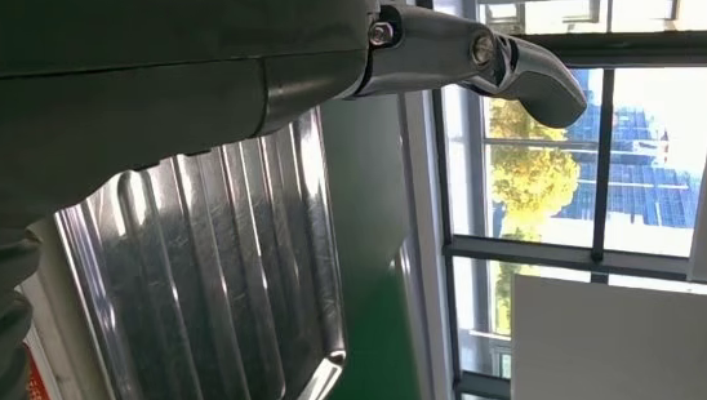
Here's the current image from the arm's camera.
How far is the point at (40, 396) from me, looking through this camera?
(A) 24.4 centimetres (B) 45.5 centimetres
A
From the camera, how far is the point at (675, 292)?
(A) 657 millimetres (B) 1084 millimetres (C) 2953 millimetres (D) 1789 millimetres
C
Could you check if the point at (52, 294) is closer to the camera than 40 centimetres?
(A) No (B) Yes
B
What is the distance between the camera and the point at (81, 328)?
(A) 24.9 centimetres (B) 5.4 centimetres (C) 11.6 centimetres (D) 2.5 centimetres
A
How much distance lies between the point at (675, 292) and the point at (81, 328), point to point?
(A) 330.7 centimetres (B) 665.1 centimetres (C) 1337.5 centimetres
A
